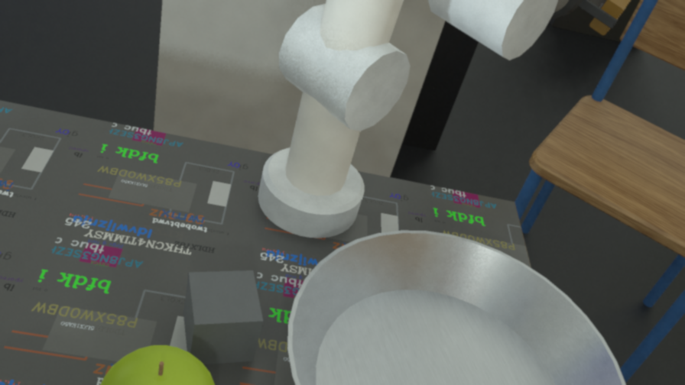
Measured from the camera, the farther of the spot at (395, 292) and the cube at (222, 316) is the spot at (395, 292).
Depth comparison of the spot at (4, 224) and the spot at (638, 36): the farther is the spot at (638, 36).
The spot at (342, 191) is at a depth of 59.2 cm.
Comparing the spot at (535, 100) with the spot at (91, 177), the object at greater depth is the spot at (535, 100).
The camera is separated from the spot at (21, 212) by 53.9 cm.
